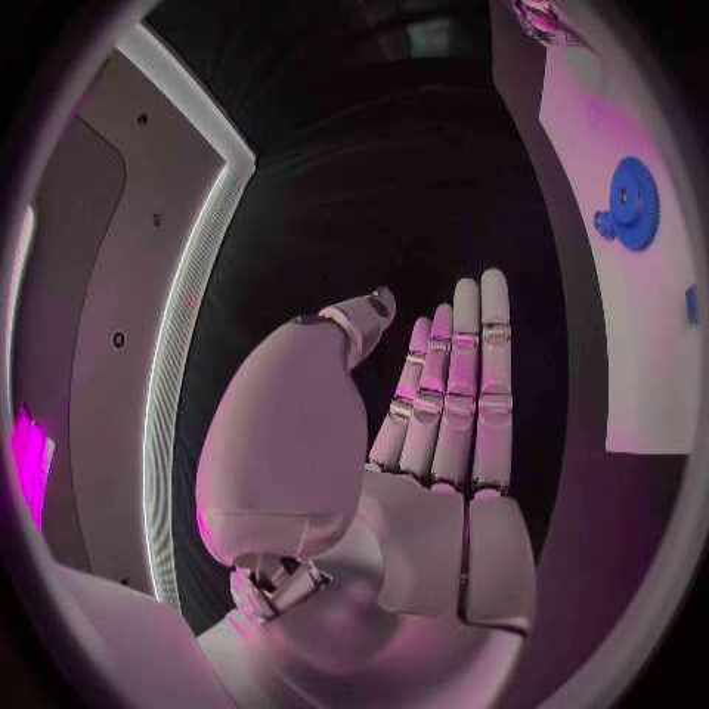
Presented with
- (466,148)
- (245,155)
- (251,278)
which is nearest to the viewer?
(466,148)

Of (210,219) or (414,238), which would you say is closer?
(414,238)

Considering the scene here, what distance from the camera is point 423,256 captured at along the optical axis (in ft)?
1.85

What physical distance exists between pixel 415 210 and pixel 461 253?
0.687ft

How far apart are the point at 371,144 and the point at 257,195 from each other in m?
0.79

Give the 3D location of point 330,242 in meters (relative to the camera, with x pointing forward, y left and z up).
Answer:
(0.719, 0.104, 0.341)

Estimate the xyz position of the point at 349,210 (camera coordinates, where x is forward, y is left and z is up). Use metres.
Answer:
(0.721, 0.032, 0.458)

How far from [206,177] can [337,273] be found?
1.25 m

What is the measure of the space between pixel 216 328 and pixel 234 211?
76.0 centimetres

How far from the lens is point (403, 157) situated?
2.221ft

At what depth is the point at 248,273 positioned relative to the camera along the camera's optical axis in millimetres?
890

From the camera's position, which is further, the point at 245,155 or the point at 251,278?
the point at 245,155

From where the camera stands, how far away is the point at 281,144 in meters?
1.17

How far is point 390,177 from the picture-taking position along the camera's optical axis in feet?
2.23

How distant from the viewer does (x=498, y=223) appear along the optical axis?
0.48 metres

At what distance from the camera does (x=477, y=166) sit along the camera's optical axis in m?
0.54

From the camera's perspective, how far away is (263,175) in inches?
44.75

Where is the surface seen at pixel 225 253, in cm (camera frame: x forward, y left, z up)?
(106.3, 84.5, 52.0)

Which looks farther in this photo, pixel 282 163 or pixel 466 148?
pixel 282 163

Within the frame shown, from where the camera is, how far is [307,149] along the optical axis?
98.4 centimetres

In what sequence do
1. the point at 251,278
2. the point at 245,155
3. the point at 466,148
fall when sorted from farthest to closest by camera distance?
the point at 245,155, the point at 251,278, the point at 466,148

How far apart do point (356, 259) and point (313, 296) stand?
7.17 inches

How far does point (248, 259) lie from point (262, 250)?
0.329 feet
